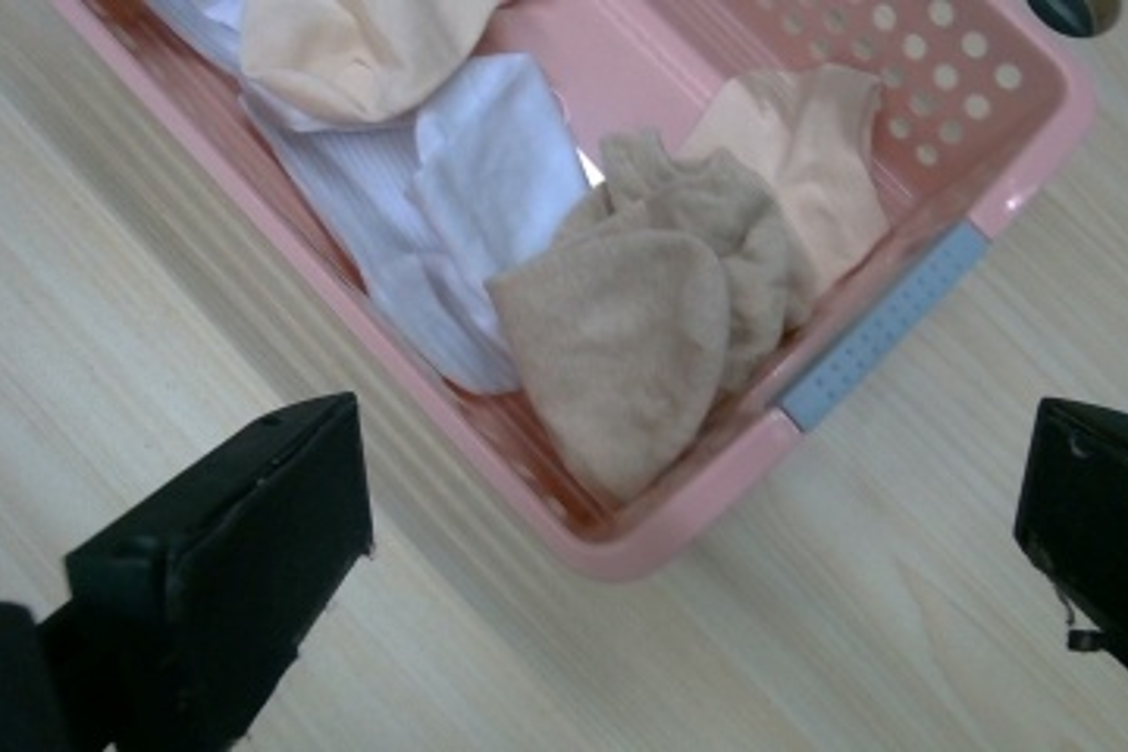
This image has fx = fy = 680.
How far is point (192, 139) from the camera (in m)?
0.174
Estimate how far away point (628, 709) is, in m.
0.236
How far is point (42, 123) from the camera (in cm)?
25.4
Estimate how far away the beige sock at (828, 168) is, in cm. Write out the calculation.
Physical size ≈ 8.5 cm
Edge pixels: (741, 79), (885, 227)
Size in pixels = √((885 - 741)² + (227 - 79)²) = 206 px
Distance = focal length · physical size / size in pixels = 680 · 8.5 / 206 = 28.1 cm
